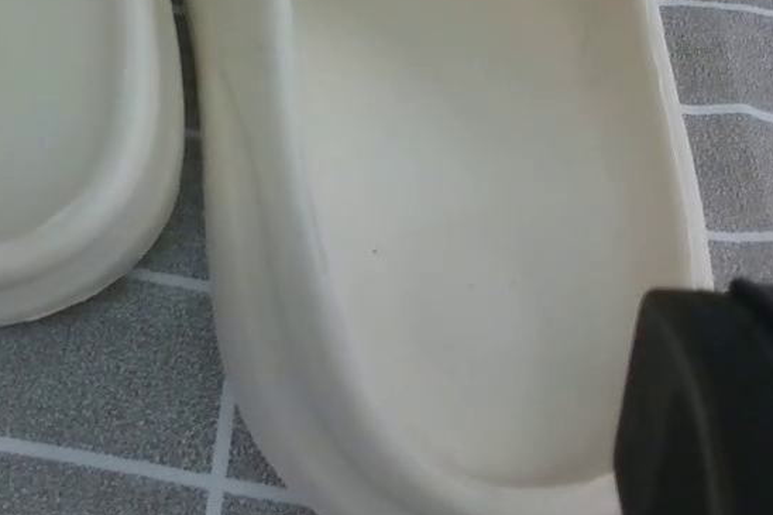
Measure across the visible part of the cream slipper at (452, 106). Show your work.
Real size ≈ 9.5 cm
Endpoints: (203, 139), (673, 78)
Size in the image = √((673 - 203)² + (139 - 78)²) = 474 px
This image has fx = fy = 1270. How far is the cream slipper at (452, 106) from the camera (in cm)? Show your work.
Distance from the camera = focal length · real size / size in the image = 1270 · 9.5 / 474 = 25.5 cm
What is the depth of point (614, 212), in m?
0.25
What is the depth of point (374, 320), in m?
0.23
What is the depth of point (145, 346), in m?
0.24
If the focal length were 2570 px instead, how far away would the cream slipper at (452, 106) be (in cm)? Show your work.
Distance from the camera = focal length · real size / size in the image = 2570 · 9.5 / 474 = 51.5 cm
